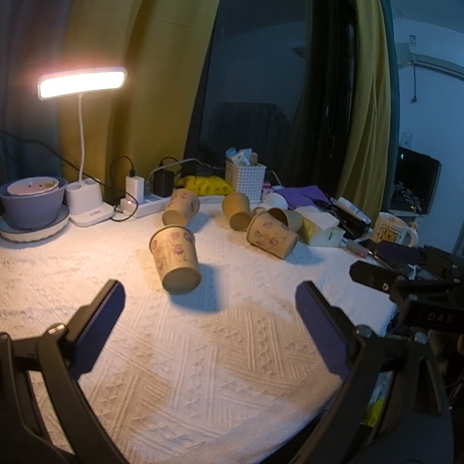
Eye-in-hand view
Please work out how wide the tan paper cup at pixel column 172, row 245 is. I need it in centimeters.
Around 5.7 centimeters across.
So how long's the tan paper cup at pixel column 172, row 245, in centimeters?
Best guess, 9.8 centimeters.
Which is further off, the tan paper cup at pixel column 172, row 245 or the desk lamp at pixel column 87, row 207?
That's the desk lamp.
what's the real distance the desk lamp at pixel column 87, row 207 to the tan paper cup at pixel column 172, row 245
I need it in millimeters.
284 millimeters
